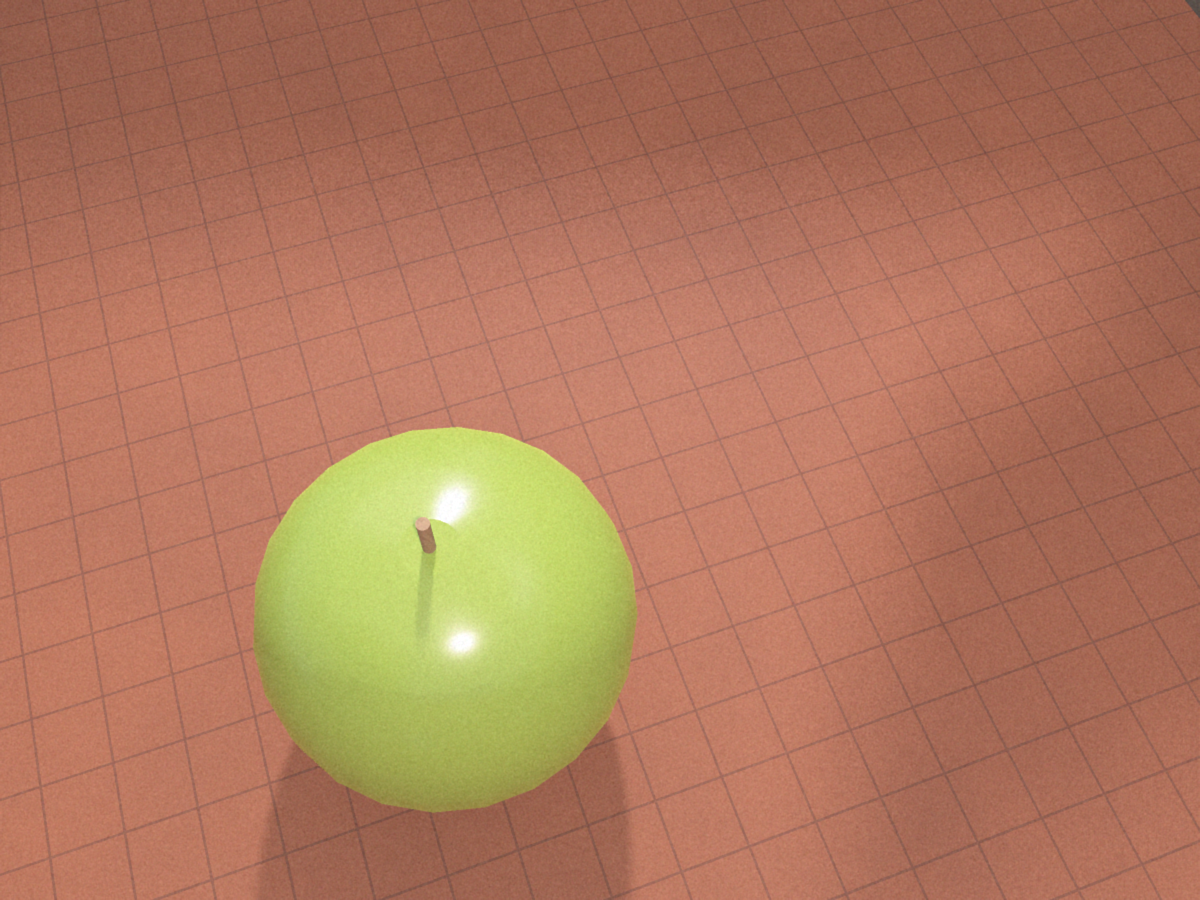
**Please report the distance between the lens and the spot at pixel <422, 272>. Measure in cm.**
32.0

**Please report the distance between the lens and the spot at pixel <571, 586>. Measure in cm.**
21.3

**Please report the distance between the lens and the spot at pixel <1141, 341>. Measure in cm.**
31.4

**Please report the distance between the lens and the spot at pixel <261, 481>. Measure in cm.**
29.1

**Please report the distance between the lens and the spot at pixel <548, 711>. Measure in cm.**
21.1

